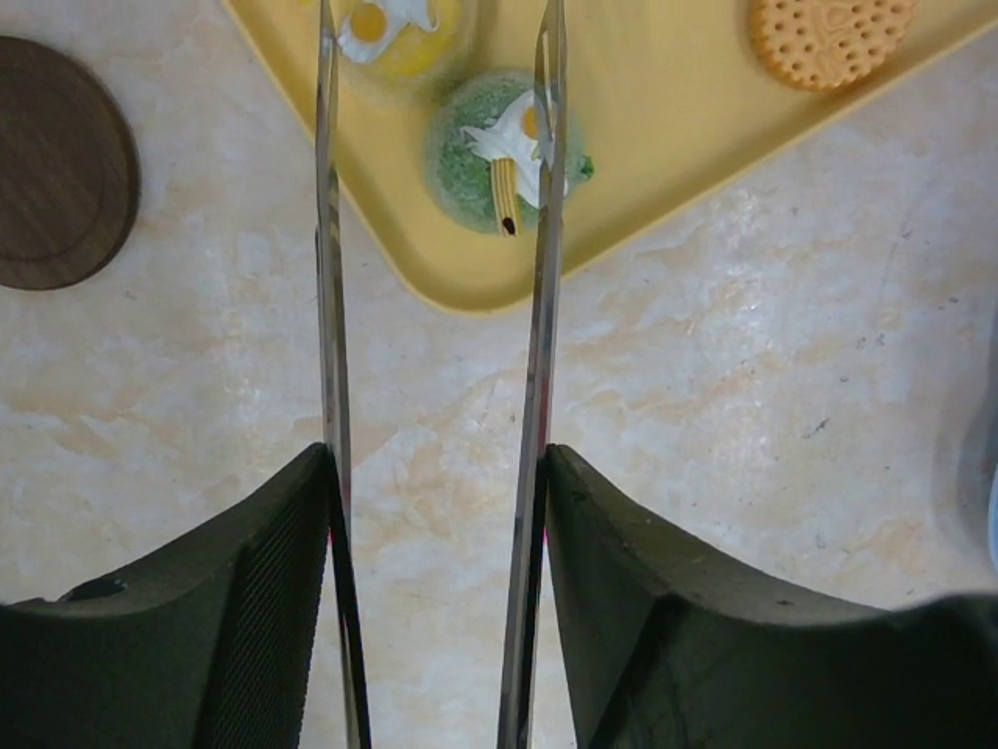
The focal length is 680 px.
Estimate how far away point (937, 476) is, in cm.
26.9
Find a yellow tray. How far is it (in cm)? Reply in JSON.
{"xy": [682, 108], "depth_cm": 23.3}
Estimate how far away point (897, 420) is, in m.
0.263
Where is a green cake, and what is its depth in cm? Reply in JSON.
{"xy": [484, 108], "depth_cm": 20.8}
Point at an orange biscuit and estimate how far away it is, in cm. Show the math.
Position in the image: (824, 39)
Endpoints: (755, 45), (897, 45)
Size in the image = 897 - 755 = 142 px
True size ~ 4.4 cm
Depth = focal length * true size / size in the image = 680 * 4.4 / 142 = 21.1 cm
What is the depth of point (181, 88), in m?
0.242
